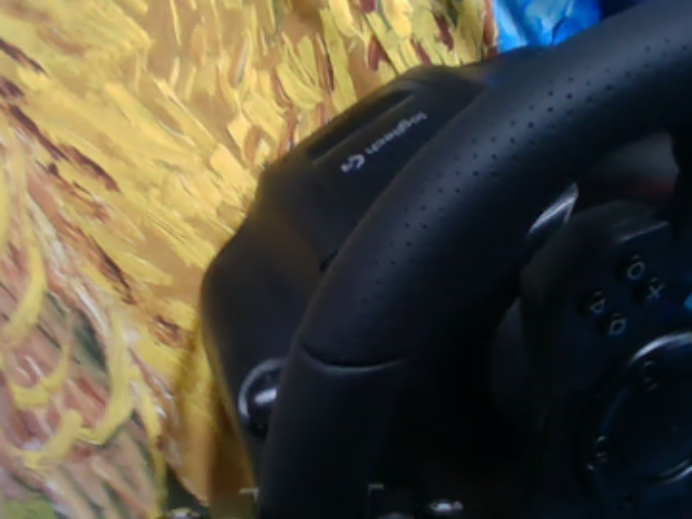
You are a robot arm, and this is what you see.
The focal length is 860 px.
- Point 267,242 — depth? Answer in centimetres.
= 41.5
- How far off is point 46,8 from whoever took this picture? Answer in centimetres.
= 53.6
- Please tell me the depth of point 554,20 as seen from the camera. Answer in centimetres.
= 51.6
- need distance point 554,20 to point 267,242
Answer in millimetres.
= 232
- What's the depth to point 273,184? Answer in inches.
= 17.0
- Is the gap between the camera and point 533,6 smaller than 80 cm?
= yes
